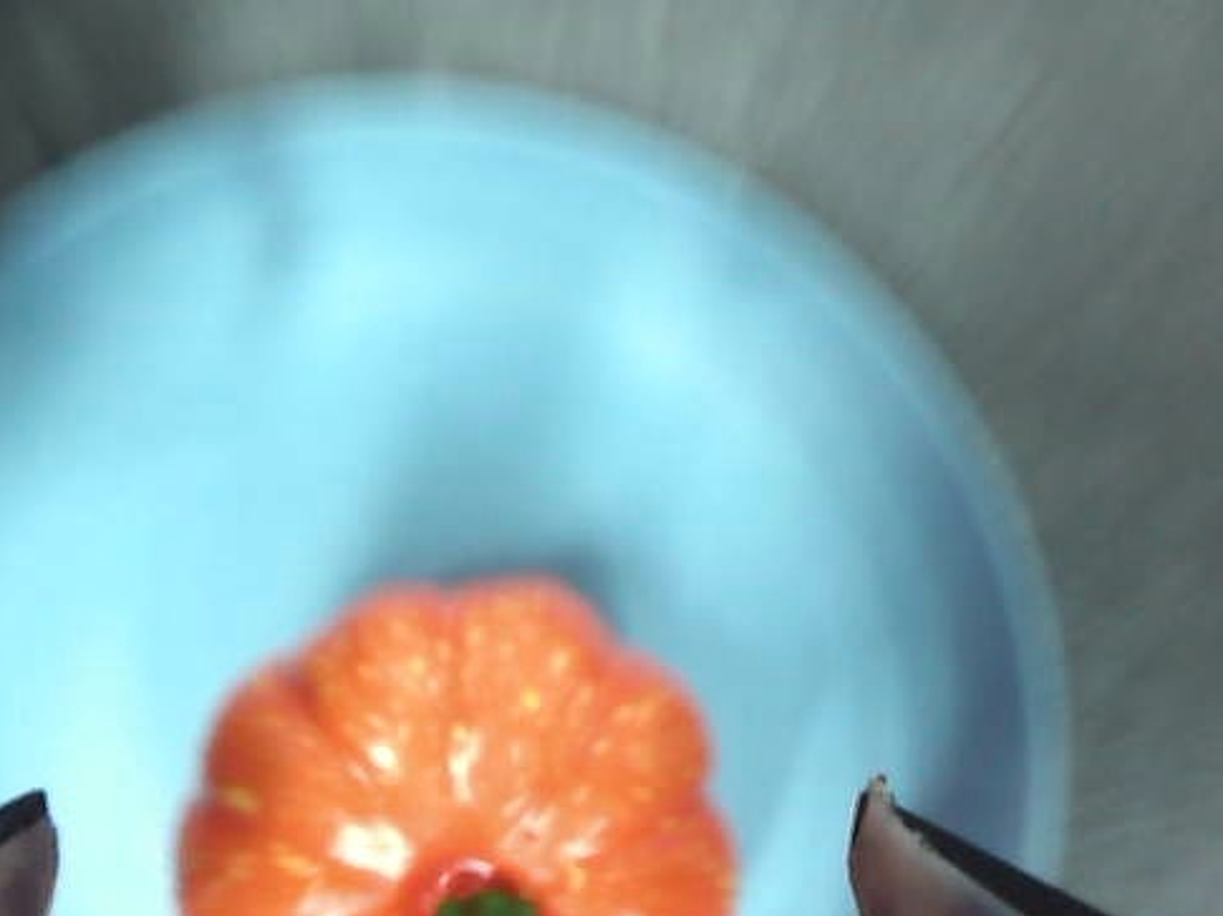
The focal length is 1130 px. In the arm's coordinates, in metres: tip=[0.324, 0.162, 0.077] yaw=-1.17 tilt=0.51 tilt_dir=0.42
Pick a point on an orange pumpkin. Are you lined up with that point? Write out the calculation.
Orange pumpkin: pixel (462, 861)
Going straight down, the gripper lands at: (458, 818)
Gap right in the image ≈ 0.001 m
Gap up in the image ≈ -0.005 m
Image right, in the arm's axes = (cos(yaw), sin(yaw)) = (cos(-1.17), sin(-1.17)) = (0.390, -0.921)
Image up, in the arm's axes = (-sin(yaw), cos(yaw)) = (0.921, 0.390)
Move = gap right * image right + gap up * image up = 0.001 * (0.390, -0.921) + (-0.005) * (0.921, 0.390) = (-0.004, -0.003) m
Target = tip + move = (0.324, 0.162) + (-0.004, -0.003) = (0.320, 0.159) m
Length of the move = sqrt((-0.004)^2 + (-0.003)^2) = 0.005 m
Lined up (within 0.02 m)? 0.005 < 0.02, so yes
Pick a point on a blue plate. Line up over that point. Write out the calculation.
Blue plate: pixel (389, 329)
Going straight down, the gripper lands at: (458, 818)
Gap right in the image ≈ -0.013 m
Gap up in the image ≈ 0.083 m
Image right, in the arm's axes = (cos(yaw), sin(yaw)) = (cos(-1.17), sin(-1.17)) = (0.390, -0.921)
Image up, in the arm's axes = (-sin(yaw), cos(yaw)) = (0.921, 0.390)
Move = gap right * image right + gap up * image up = -0.013 * (0.390, -0.921) + 0.083 * (0.921, 0.390) = (0.071, 0.044) m
Target = tip + move = (0.324, 0.162) + (0.071, 0.044) = (0.395, 0.206) m
Length of the move = sqrt(0.071^2 + 0.044^2) = 0.084 m
Lined up already (within 0.02 m)? 0.084 >= 0.02, so no
